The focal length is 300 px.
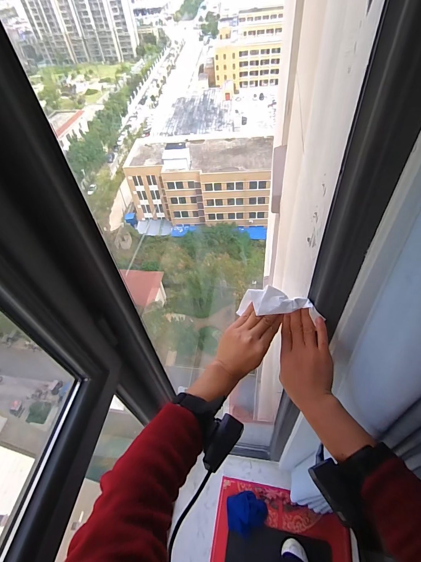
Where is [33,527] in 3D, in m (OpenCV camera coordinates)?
(-0.253, 0.354, 0.427)

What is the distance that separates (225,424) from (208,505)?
104.9cm

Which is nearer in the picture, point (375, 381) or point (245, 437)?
point (375, 381)

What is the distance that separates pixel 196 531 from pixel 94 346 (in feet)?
3.400

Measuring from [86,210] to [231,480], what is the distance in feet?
4.051

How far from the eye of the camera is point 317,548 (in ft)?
3.669

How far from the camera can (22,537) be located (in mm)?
415

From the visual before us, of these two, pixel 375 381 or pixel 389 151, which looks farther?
pixel 375 381

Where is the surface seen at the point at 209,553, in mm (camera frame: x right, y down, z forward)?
(-5, 1009, 1102)

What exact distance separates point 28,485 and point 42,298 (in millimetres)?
284

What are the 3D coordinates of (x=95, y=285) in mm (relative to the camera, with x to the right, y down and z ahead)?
(-191, 7, 494)

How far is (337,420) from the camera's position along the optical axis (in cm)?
40.5

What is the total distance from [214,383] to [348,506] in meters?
0.216

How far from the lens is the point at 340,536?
1.087 metres

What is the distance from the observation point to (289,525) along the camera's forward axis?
1130 millimetres

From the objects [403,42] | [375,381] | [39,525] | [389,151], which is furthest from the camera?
[39,525]

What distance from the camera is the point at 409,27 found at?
204mm

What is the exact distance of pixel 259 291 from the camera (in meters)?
0.455

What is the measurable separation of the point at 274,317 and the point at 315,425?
0.162 m

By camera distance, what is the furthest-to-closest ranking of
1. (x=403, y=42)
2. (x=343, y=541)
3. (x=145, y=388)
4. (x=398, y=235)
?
(x=343, y=541) > (x=145, y=388) > (x=398, y=235) > (x=403, y=42)

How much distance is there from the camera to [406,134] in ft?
0.807

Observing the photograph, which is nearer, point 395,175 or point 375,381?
point 395,175

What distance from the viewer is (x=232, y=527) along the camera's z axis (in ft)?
3.689
